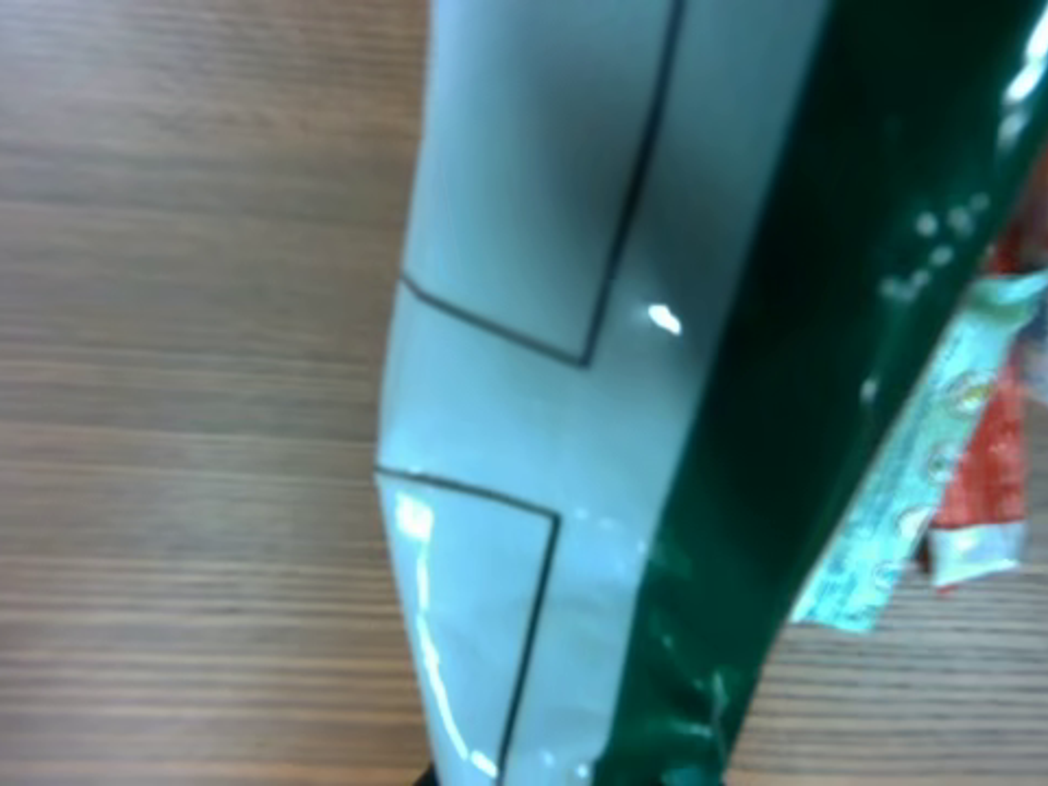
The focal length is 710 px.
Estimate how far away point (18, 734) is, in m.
0.253
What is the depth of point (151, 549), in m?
0.222
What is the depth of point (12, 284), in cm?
18.7
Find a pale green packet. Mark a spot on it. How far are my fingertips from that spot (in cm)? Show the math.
Where the fingertips would meet: pixel (570, 651), depth ≈ 9.5 cm
Pale green packet: pixel (852, 579), depth ≈ 19.0 cm
Forward = object depth - fingertip depth = 19.0 - 9.5 = 9.5 cm
Right of the fingertips ≈ 7.6 cm
Down from the fingertips ≈ 1.6 cm
Straight-line distance = √(forward² + right² + down²) = √(9.5² + 7.6² + 1.6²) = 12.3 cm
